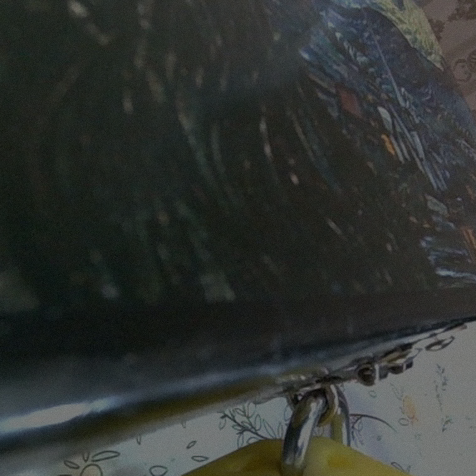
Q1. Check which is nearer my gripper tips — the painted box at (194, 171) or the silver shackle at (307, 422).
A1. silver shackle

